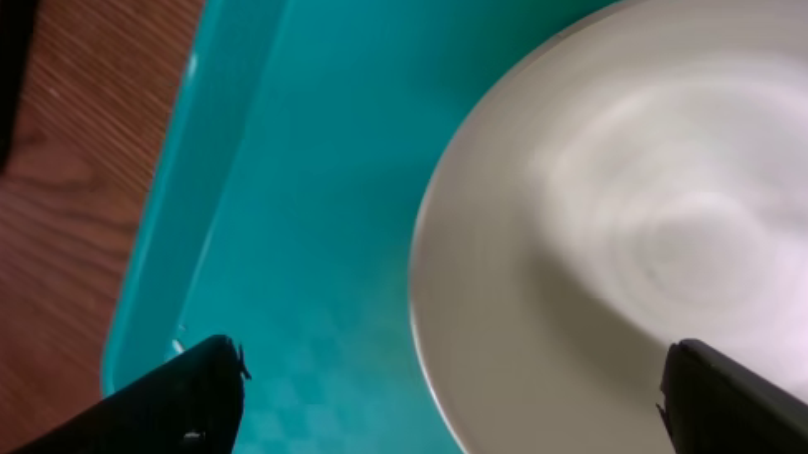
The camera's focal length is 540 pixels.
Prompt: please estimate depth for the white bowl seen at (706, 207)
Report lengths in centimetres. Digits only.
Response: 13.8

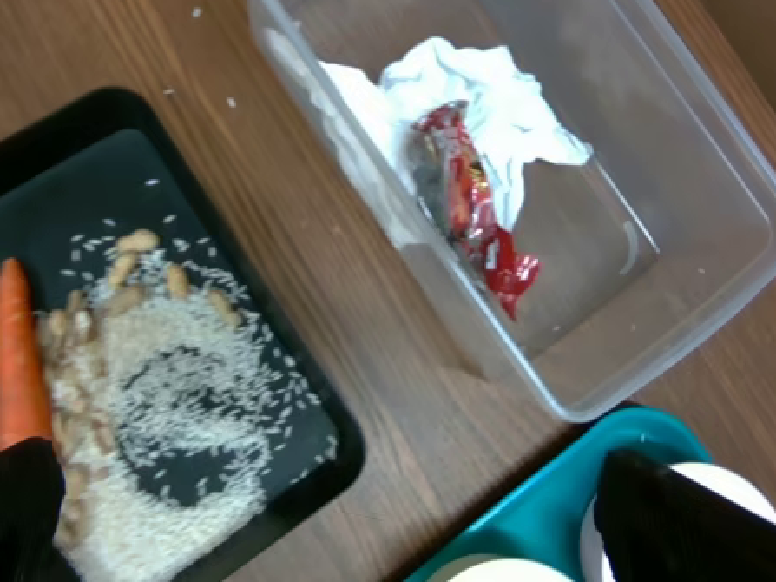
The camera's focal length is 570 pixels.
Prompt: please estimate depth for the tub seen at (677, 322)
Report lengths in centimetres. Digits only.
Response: 30.8

